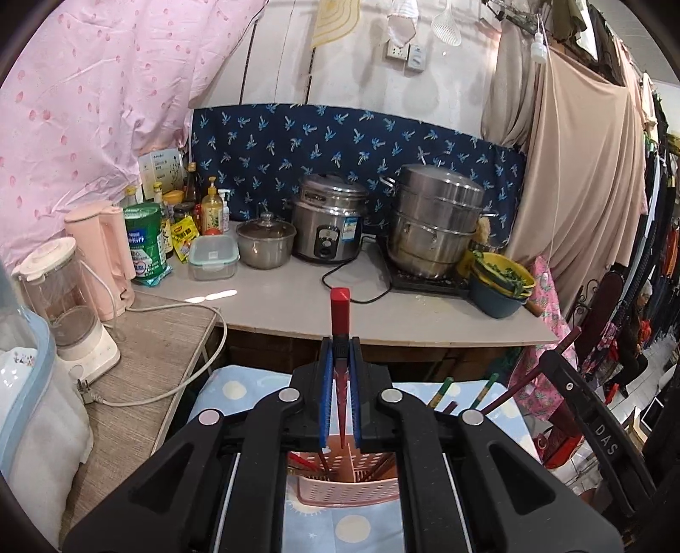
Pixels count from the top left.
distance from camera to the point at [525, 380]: 15.4 cm
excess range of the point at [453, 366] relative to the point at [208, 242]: 13.0 cm
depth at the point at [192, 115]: 78.6 cm
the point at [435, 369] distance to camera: 86.7 cm
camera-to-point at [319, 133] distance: 87.3 cm
